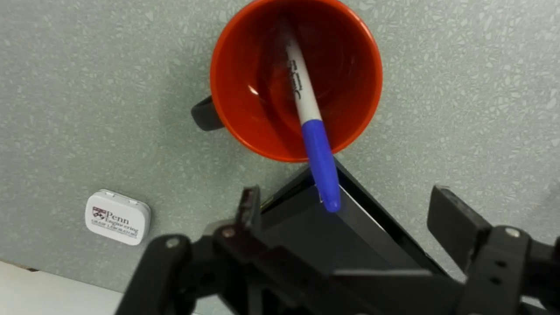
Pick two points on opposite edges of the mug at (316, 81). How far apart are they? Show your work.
Physical size ~ 8.8 cm
Opposite edges: (210, 81), (382, 81)
Size in pixels = 382 - 210 = 172 px
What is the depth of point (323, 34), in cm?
22.3
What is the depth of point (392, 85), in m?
0.243
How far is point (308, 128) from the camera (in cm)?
17.6
